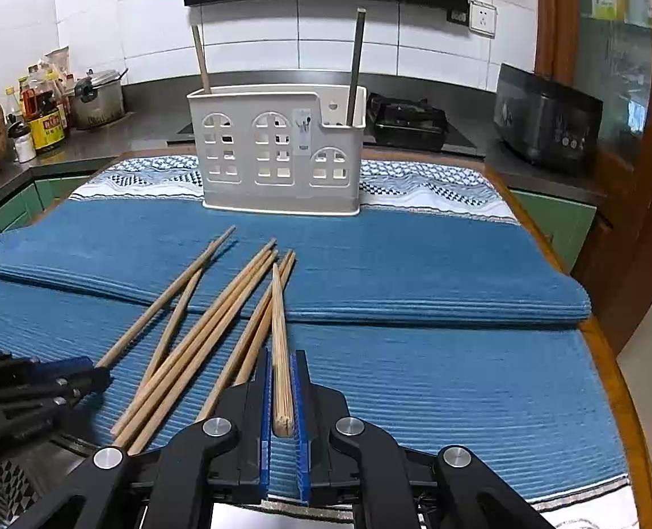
What distance separates the black appliance at pixel [545, 119] from the camera in cm? Tell me briefly. 66.1cm from the camera.
In terms of depth, which comes first from the camera: the pot at pixel [99, 97] or the white house-shaped utensil holder at pixel [278, 148]? Tell me briefly. The white house-shaped utensil holder is nearer the lens.
Out of the patterned white cloth at pixel [420, 187] and the surface at [169, 50], which is closer in? Tell me briefly. The patterned white cloth at pixel [420, 187] is closer to the camera.
Is the separation between the surface at [385, 127] and the camera under 50cm? no
Determine whether the gas stove at pixel [408, 119] is located at a distance greater than 200cm from the camera. no
I'm wondering how far the black appliance at pixel [545, 119] is from the surface at [385, 127]. (in cm) Tell me briefly. They're about 41.3cm apart.
Based on this photo, what's the distance between the pot at pixel [99, 97] and the white house-shaped utensil holder at pixel [278, 148] in cm? Tell me briefly. My estimate is 96.0cm.
